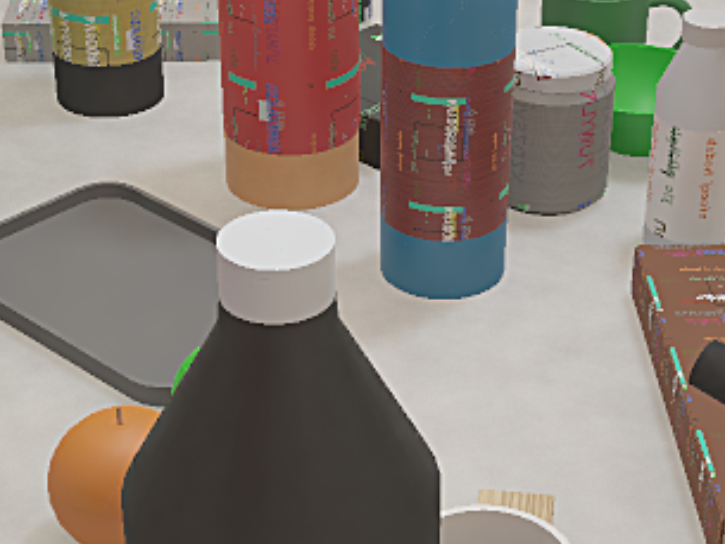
What's the depth of the jar at pixel (559,119) in this frame?
a) 0.484m b) 0.230m c) 1.018m
c
Camera distance of the bottle at pixel (695,136)?
a) 0.533m b) 0.963m
b
How far off is the spot at (417,210) from whoever took this picture?
a) 0.532m b) 1.691m c) 0.298m d) 0.948m
d
Which one is deeper in the image, the spot at (196,236) or the spot at (51,91)?
a) the spot at (196,236) b) the spot at (51,91)
b
How far from the camera would you say the spot at (688,421) is?
a) 1.402m b) 2.378m c) 0.827m d) 0.487m
c
What's the distance to the spot at (673,248) from the camera position?
a) 0.963m b) 0.295m c) 0.437m d) 0.649m
a
is the spot at (243,184) further away than 2m from cam
a) No b) Yes
a
